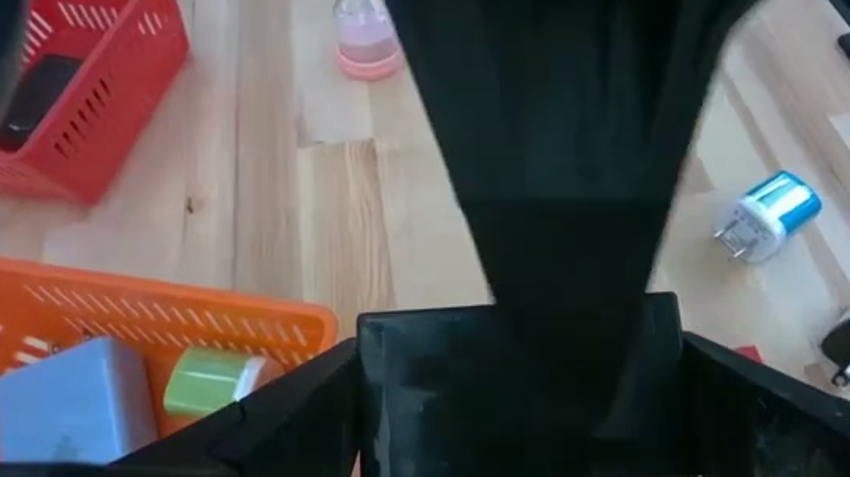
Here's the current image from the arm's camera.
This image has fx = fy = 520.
Q1. Tell me how to nudge the arm so it's aiming right at the light-blue block at (73, 404). A rough figure will do.
A1. 166 millimetres left, 60 millimetres down

Q2. Tell me how to nudge the arm so it's aiming right at the pink hourglass at (370, 56). A rough figure will do.
A2. 75 millimetres left, 71 millimetres up

Q3. How far must the end effector move forward until its tips are level with the light-blue block at (73, 404)? A rough figure will do.
A3. Approx. 69 millimetres

